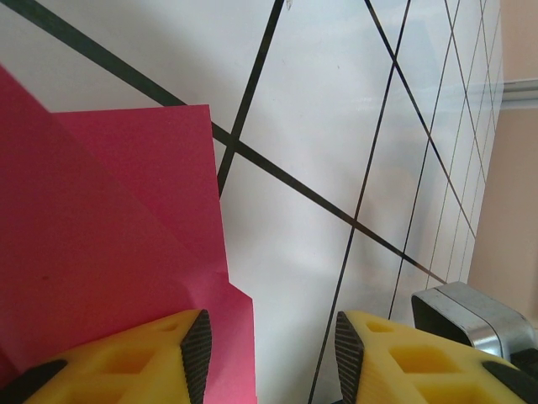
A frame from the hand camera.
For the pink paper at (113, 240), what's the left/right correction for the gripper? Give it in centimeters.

Left: 3.6 cm.

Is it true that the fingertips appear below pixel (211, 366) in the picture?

No.

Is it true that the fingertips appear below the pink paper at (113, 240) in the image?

Yes.

